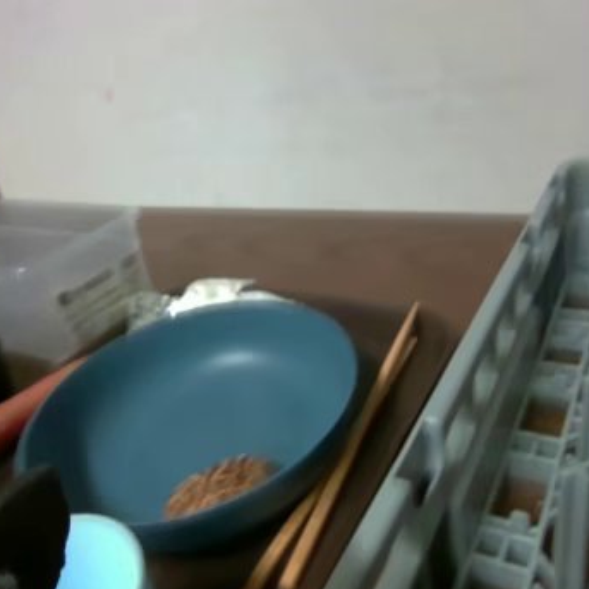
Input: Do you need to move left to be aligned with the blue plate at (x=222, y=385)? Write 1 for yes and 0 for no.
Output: 1
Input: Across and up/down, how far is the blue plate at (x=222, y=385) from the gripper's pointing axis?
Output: 10.1 centimetres to the left, then 15.1 centimetres down
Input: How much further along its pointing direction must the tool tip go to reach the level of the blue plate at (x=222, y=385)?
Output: Approximately 27.5 centimetres
